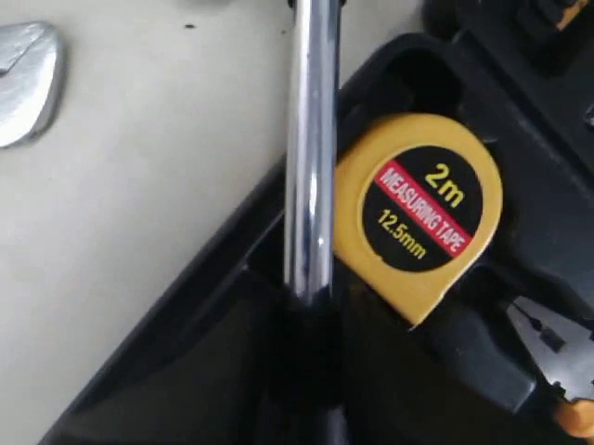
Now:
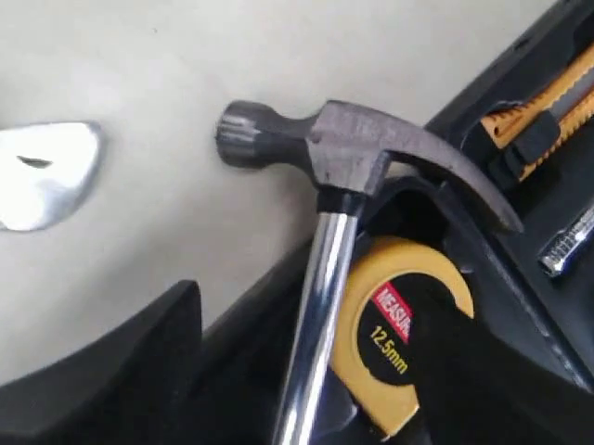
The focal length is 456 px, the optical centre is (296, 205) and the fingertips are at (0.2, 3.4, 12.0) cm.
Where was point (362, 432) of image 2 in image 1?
[390, 324]
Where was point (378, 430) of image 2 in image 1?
[404, 321]
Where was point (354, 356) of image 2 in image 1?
[362, 244]
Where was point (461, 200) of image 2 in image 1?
[480, 54]
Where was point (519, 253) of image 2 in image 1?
[559, 115]
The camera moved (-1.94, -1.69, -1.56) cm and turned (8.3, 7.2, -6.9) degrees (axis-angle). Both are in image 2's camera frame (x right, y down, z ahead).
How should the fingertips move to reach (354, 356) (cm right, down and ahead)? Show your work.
In image 1: (362, 244)
Lens distortion: small
With the camera's turn undone = (362, 244) rotated by (-8.3, -7.2, 6.9) degrees = (296, 315)
Parallax in x = 296 - 354 = -58 px
Pixels from centre = 296 - 296 = 0 px
Depth = (focal length * move right - pixels from centre * move ahead) / parallax = (456 * (-1.94) - 0 * (-1.56)) / (-58) = (-884.64 - 0) / (-58) = -884.64 / (-58) = 15.3 cm
Right of the camera = (x - centre x) * depth / focal length = (354 - 296) * 15.3 / 456 = 1.9 cm
Down from the camera = (y - centre y) * depth / focal length = (356 - 205) * 15.3 / 456 = 5.1 cm
From the fingertips = (right, down, depth) - fingertips = (1.9, 5.1, 15.3) - (0.2, 3.4, 12.0) = (1.7, 1.7, 3.3) cm
Would closing now pinch that exact spot? no
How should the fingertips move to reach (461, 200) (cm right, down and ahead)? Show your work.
In image 1: (480, 54)
Lens distortion: small
With the camera's turn undone = (480, 54) rotated by (-8.3, -7.2, 6.9) degrees = (423, 147)
Parallax in y = 147 - 200 = -53 px
Pixels from centre = 147 - 205 = -58 px
Depth = (focal length * move down - pixels from centre * move ahead) / parallax = (456 * (-1.69) - (-58) * (-1.56)) / (-53) = (-770.64 - 90.48) / (-53) = -861.12 / (-53) = 16.2 cm
Right of the camera = (x - centre x) * depth / focal length = (461 - 296) * 16.2 / 456 = 5.9 cm
Down from the camera = (y - centre y) * depth / focal length = (200 - 205) * 16.2 / 456 = -0.2 cm
From the fingertips = (right, down, depth) - fingertips = (5.9, -0.2, 16.2) - (0.2, 3.4, 12.0) = (5.7, -3.6, 4.2) cm
Would closing now pinch that exact spot? no
